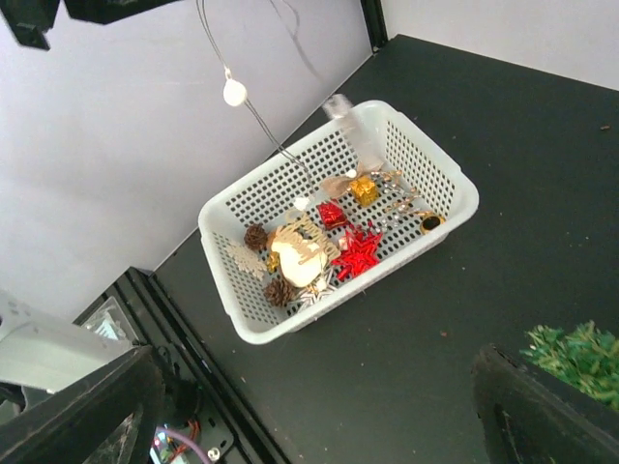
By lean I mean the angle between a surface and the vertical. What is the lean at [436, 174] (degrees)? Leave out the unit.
13
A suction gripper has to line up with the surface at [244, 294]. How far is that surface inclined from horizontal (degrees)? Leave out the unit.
74
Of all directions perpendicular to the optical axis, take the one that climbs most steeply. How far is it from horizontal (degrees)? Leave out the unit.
36
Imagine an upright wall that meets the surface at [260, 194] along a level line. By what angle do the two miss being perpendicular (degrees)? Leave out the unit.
75
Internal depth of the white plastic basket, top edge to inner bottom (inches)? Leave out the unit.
3.9
